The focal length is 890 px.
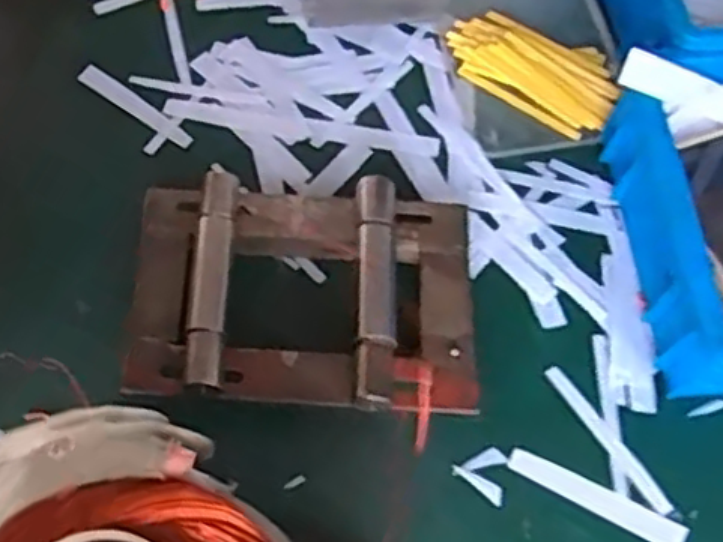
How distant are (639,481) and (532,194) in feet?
0.63

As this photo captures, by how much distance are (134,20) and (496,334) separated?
0.34 metres

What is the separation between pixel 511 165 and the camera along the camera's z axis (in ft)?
2.01

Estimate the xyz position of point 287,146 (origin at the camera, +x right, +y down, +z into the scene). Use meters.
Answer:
(-0.050, -0.085, 0.603)

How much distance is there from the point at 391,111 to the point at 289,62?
8.2cm

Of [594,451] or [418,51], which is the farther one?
[418,51]

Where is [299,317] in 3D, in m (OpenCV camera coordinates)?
(-0.039, 0.029, 0.560)

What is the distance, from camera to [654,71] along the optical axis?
52.5 centimetres

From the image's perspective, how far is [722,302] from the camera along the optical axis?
488mm

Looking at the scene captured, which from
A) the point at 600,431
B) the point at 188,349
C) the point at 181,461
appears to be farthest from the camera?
the point at 600,431

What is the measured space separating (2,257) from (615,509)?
0.39 m

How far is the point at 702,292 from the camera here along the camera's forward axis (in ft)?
1.61

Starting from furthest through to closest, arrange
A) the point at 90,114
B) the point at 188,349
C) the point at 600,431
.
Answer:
the point at 90,114, the point at 600,431, the point at 188,349

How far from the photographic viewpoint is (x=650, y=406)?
54.4cm

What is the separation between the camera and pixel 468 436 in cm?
52.5

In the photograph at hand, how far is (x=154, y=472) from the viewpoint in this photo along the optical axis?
0.32m

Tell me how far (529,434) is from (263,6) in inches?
14.05

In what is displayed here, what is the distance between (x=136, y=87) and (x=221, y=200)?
0.15 metres

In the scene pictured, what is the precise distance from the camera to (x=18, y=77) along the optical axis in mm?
617

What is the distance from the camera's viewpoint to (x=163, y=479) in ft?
1.05

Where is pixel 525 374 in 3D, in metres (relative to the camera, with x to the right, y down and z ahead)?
(0.097, 0.062, 0.549)

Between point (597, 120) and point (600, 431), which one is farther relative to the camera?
point (597, 120)
